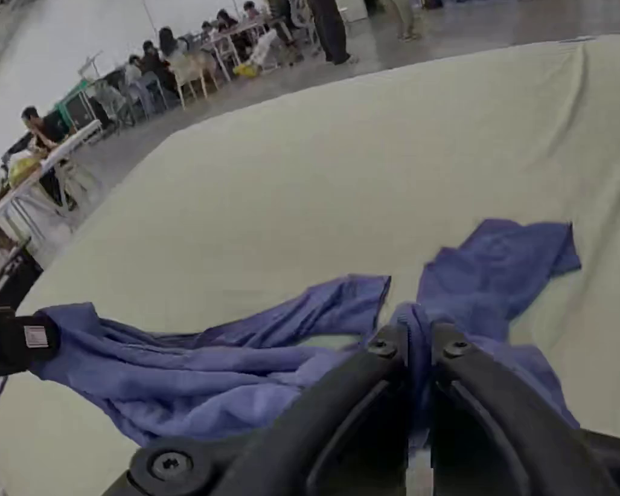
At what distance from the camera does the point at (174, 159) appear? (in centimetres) 119.7 cm
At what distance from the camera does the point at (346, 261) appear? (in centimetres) 46.1 cm
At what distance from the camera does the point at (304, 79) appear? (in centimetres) 343.9 cm
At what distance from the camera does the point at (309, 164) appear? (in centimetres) 71.4 cm
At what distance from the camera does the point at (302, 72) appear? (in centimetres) 371.9 cm
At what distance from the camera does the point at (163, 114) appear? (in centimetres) 548.9 cm
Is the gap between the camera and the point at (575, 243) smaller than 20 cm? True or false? false
